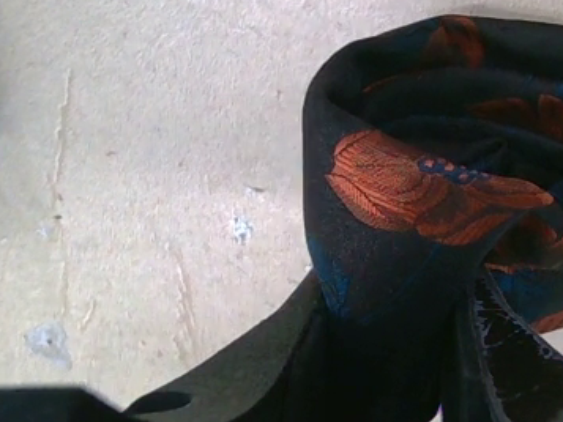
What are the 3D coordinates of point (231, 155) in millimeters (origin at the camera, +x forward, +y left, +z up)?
(198, 13, 16)

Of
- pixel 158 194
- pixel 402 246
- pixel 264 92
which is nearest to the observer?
pixel 402 246

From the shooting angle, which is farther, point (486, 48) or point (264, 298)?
point (264, 298)

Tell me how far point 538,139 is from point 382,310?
6.5 cm

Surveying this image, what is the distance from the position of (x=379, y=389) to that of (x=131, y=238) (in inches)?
4.91

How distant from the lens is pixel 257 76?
0.609ft

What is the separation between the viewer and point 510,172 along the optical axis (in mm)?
141

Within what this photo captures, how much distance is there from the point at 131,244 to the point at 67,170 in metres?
0.029

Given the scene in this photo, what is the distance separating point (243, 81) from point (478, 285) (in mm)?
96

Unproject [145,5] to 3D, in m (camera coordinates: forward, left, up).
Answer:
(0.189, 0.035, 0.055)

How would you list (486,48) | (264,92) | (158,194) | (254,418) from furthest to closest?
(158,194) → (264,92) → (486,48) → (254,418)

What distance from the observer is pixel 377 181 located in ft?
0.326

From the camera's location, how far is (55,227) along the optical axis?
22.9 cm

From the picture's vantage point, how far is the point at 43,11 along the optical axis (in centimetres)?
20.0

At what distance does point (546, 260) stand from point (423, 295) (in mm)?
37

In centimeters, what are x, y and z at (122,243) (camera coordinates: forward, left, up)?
(22.3, 4.6, -0.9)

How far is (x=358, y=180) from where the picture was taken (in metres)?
0.101

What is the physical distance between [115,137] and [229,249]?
1.79 inches

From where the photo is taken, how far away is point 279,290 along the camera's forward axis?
0.211m

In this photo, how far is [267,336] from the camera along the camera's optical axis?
0.102 m

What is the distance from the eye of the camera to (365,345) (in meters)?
0.111

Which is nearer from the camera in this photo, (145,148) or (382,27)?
(382,27)

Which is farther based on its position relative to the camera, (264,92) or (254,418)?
(264,92)
